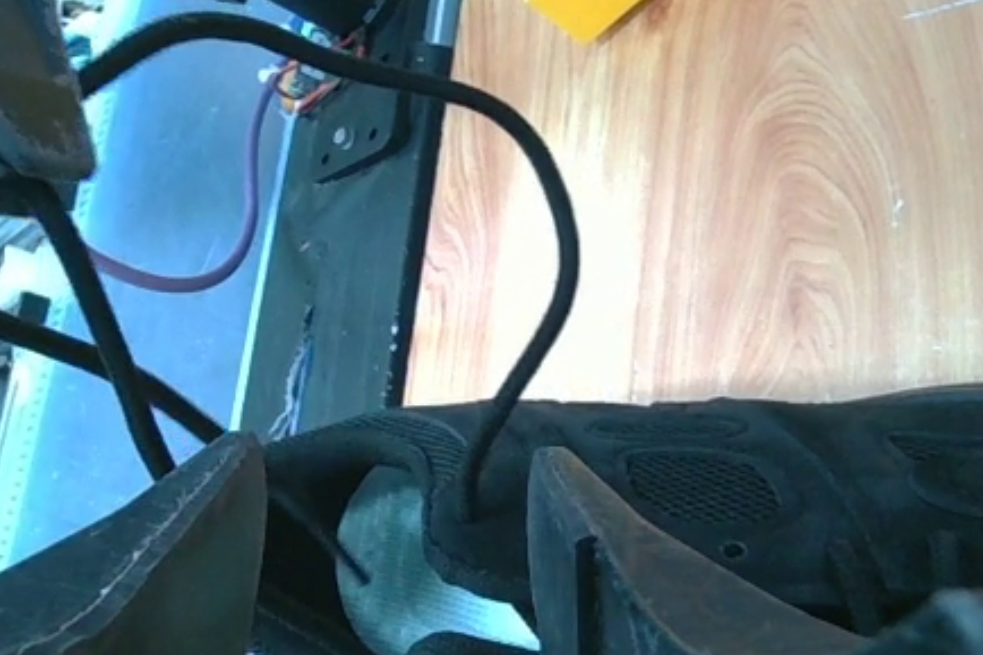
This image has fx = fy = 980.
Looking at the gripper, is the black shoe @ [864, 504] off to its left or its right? right
